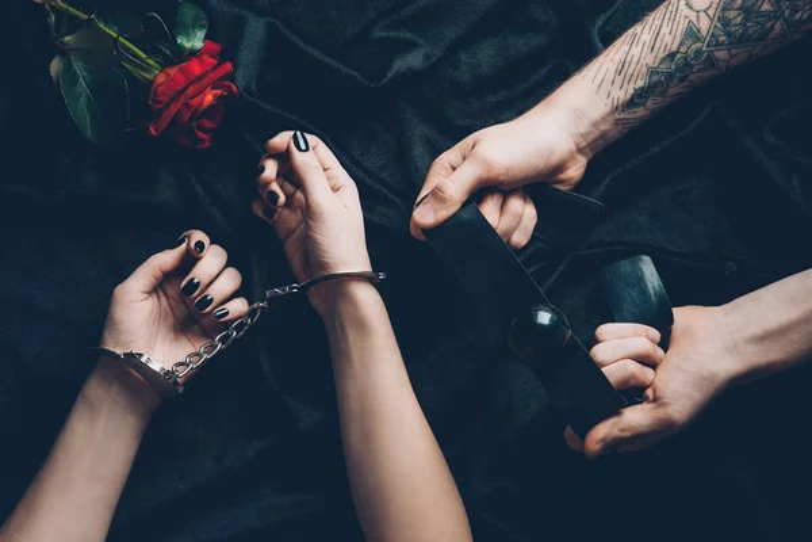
Q: is the red rose thinner than 20 cm across
Return JSON.
A: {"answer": true}
Q: From the camera, how far is the red rose in cm? Return JSON.
A: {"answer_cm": 57.3}
